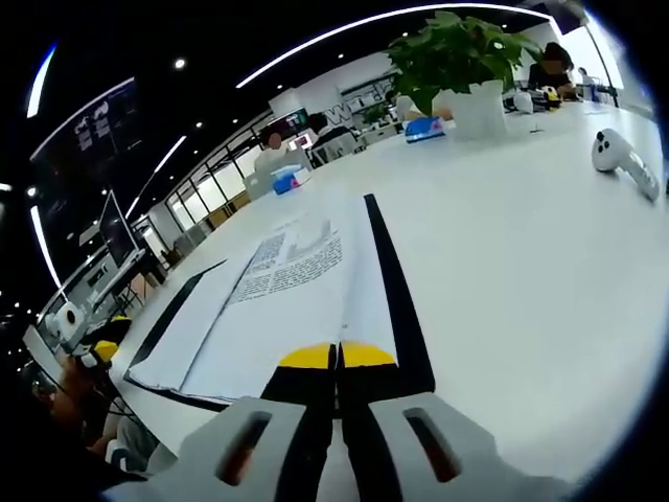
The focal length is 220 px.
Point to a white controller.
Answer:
[622,161]

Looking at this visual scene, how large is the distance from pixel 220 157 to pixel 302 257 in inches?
234.69

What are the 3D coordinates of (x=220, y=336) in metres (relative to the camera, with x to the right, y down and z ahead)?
(-0.118, 0.090, 0.190)

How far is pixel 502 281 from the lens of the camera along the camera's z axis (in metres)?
0.106

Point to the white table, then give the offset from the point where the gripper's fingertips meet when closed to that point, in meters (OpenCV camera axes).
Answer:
(523, 230), offset (0.135, -0.069, -0.002)

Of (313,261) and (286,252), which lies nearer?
(313,261)

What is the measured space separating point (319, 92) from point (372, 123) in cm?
239.2

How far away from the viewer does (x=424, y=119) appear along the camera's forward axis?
0.556 m

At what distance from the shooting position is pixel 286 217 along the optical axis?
1.579 ft

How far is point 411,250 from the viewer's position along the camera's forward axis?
17.9 cm

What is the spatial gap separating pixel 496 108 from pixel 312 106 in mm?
5022

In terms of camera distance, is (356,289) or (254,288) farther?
(254,288)

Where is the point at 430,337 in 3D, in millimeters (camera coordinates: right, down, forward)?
(52, 48, 105)

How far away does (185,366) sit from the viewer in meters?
0.165

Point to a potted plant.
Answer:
(460,63)

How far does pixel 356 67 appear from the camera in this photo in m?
3.765

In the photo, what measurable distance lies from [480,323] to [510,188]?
17.2 cm

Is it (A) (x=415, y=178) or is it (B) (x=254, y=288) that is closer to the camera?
(B) (x=254, y=288)

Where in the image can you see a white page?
(303, 314)

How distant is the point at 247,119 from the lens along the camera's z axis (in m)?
4.639

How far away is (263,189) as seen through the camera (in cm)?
132.1
